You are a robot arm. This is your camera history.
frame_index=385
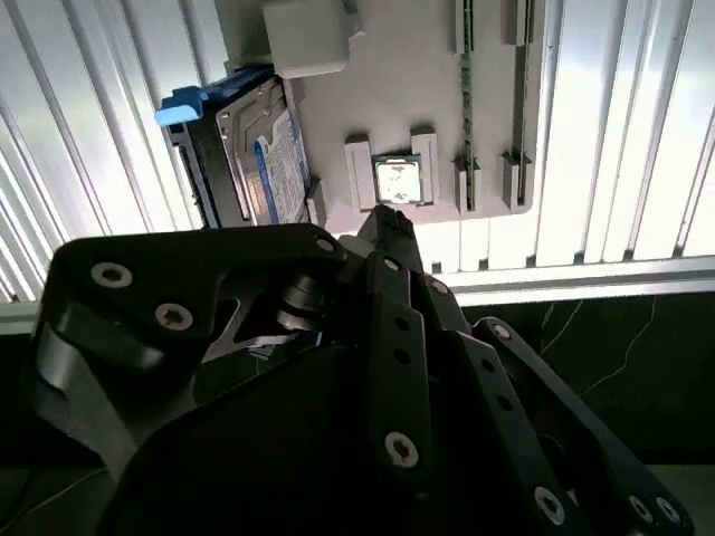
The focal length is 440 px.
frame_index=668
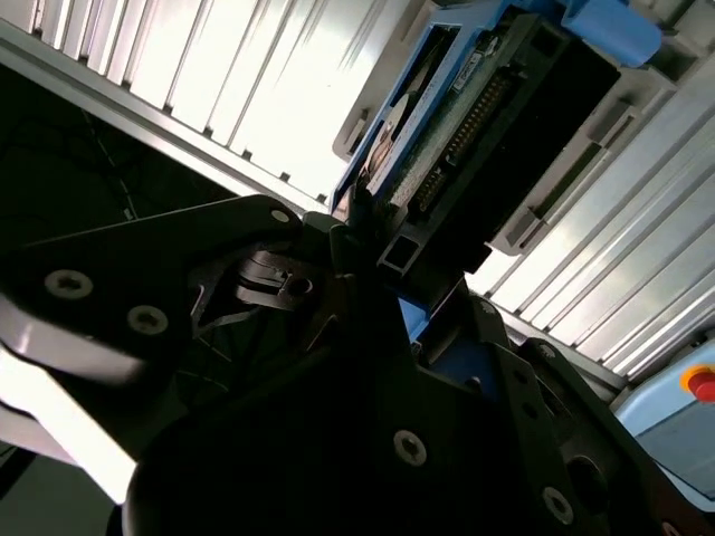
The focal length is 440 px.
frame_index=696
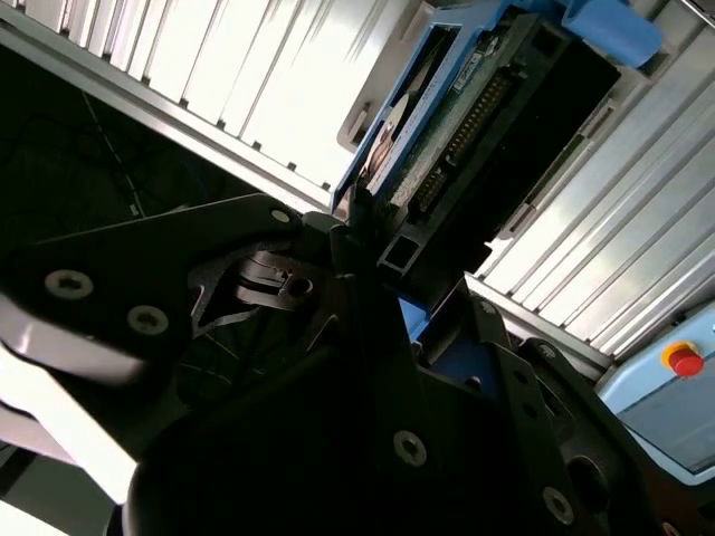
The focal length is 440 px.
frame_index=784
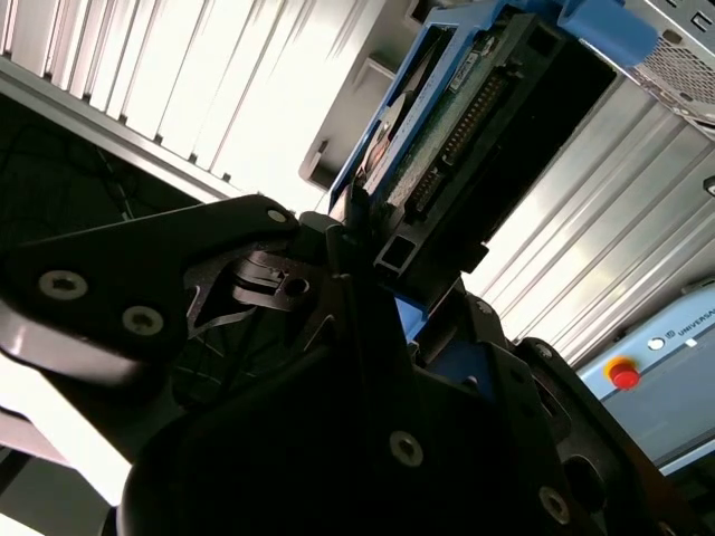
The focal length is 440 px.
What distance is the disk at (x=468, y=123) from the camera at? 10.3 centimeters
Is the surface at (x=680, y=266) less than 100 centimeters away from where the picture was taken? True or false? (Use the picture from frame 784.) true
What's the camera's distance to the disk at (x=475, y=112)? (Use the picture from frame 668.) 10.4 centimeters
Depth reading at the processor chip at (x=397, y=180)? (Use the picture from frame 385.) 32.7 centimeters
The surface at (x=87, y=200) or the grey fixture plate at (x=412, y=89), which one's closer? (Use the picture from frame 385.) the grey fixture plate at (x=412, y=89)
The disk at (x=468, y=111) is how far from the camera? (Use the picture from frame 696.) 10.5 centimeters
